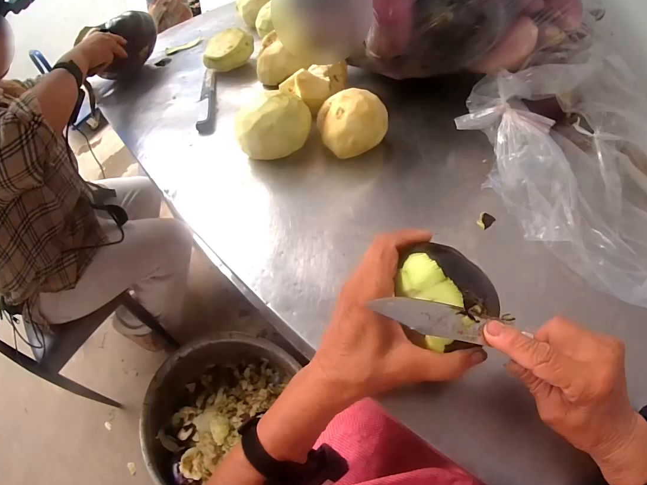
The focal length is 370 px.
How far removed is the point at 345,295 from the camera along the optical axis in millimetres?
259

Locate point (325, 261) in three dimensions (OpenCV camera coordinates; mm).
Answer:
(2, 19, 364)

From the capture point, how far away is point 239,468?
252 millimetres

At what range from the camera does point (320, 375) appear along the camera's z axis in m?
0.251

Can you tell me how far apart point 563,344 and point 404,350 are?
11.3cm

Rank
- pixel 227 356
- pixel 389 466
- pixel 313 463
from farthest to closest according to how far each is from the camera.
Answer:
pixel 227 356, pixel 389 466, pixel 313 463

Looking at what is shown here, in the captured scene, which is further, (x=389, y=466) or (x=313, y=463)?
(x=389, y=466)

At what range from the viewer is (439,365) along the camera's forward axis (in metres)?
0.227

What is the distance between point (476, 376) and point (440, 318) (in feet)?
0.507

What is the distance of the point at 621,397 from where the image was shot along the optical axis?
172 mm

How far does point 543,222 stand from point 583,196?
89mm

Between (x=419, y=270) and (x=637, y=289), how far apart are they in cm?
26.6

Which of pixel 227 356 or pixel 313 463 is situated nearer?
pixel 313 463

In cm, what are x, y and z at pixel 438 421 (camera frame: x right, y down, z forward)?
(9.2, 15.2, 27.2)

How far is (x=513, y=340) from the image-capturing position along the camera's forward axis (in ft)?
0.669

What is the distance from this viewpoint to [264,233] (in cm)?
38.9

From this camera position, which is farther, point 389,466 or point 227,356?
point 227,356

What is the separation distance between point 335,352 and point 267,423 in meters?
0.083

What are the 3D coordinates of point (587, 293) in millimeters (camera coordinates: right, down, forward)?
(277, 50, 311)

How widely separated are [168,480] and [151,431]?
149mm

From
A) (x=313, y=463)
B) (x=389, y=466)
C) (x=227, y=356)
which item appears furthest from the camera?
(x=227, y=356)

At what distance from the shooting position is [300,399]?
0.823 feet

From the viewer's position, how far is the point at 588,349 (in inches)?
7.31
